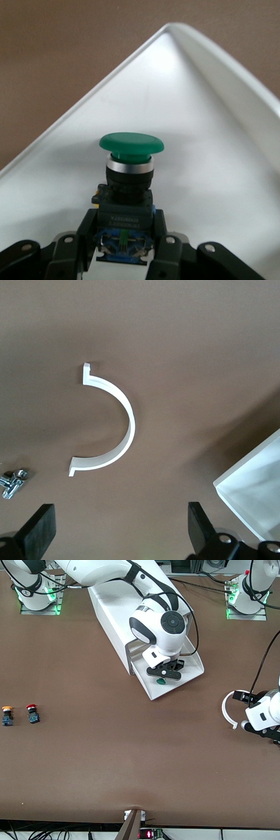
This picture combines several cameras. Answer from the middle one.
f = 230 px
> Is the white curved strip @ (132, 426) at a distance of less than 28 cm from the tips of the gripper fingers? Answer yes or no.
Yes
